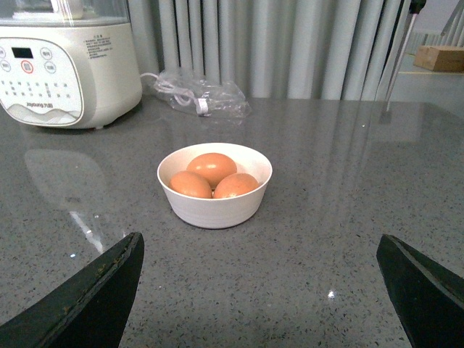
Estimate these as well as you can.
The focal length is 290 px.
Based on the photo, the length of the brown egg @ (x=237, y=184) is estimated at 4.4 centimetres.
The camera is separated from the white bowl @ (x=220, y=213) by 27.1 centimetres.
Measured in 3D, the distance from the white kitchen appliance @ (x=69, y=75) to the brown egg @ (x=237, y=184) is 33.6 centimetres.
